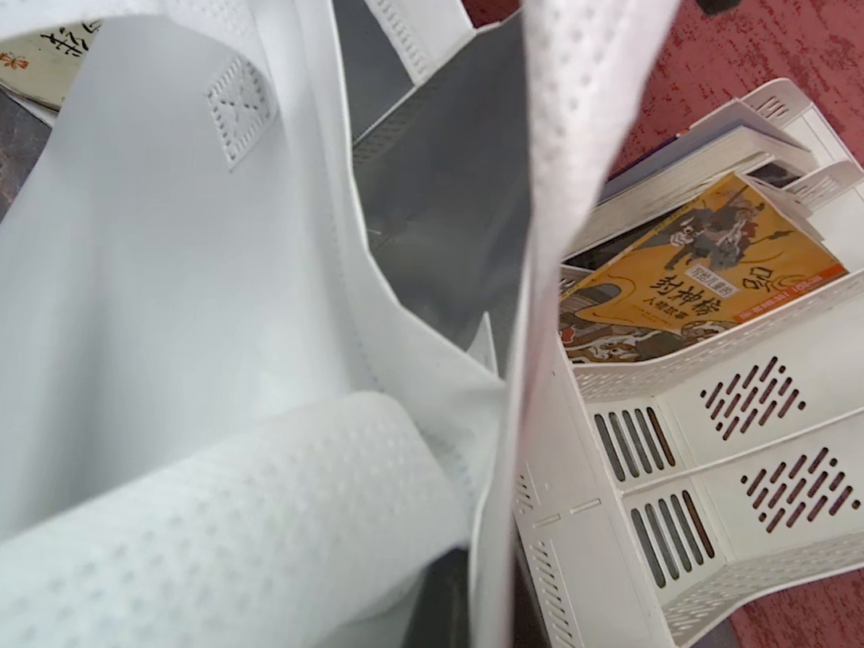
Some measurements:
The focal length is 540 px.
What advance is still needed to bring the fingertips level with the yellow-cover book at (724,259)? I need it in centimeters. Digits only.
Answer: 27.7
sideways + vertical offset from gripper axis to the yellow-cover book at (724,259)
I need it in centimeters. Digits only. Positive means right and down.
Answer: (17.8, 8.2)
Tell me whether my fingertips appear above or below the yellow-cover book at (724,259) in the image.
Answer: below
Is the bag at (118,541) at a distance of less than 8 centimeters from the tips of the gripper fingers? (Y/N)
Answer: Y
